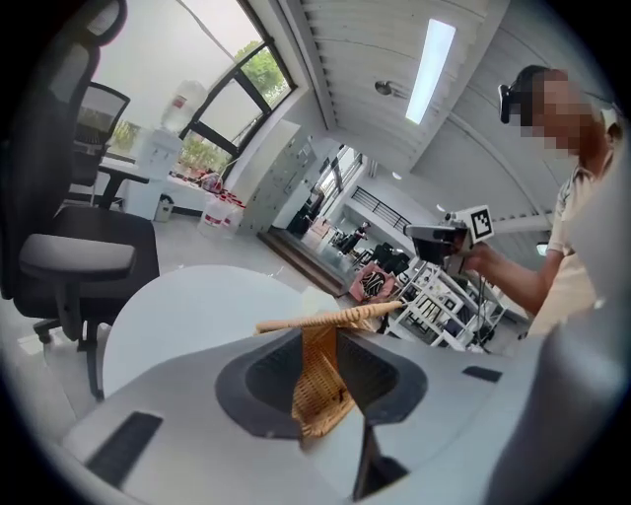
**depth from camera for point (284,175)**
Close to 2202 millimetres.

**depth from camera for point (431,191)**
Close to 2418 millimetres.

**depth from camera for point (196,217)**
Close to 1747 millimetres.

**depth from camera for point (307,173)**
Close to 2664 millimetres.

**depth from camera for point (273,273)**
Close to 1957 millimetres.

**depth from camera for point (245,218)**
Close to 2125 millimetres.

